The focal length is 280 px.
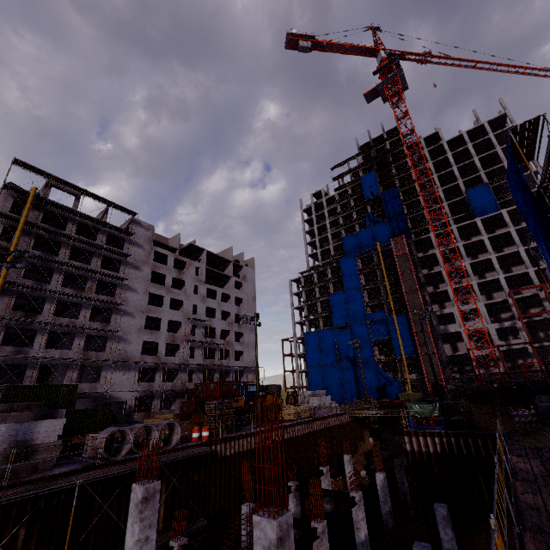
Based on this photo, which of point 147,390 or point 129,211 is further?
point 129,211

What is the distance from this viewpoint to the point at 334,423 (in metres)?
36.0

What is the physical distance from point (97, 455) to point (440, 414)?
75.4 feet

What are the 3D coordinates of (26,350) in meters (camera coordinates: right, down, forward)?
(-28.89, 8.73, 31.94)

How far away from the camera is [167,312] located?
157 ft

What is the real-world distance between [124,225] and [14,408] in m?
38.6

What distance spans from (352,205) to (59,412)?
240 feet

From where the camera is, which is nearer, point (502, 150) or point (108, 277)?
point (108, 277)

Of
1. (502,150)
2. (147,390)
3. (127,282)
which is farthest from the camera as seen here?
(502,150)

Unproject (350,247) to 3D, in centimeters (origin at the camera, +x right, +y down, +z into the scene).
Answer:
(1929, -717, 7056)

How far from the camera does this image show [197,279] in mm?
55219

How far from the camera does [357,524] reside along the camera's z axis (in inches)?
684

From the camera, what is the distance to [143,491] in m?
8.21

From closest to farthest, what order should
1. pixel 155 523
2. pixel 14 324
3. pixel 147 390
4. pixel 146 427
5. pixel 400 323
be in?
pixel 155 523 → pixel 146 427 → pixel 14 324 → pixel 147 390 → pixel 400 323

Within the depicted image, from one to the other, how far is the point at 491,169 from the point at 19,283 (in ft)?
274

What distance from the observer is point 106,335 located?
39.2 metres

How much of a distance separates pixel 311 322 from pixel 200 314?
3145cm

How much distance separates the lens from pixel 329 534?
18.0 metres

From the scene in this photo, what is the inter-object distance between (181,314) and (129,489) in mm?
35485

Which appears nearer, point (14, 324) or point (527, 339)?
point (14, 324)

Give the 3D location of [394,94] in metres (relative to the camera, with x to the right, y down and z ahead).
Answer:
(27.34, -41.06, 62.72)

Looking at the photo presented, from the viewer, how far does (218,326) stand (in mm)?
56250

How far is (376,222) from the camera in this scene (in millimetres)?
67688
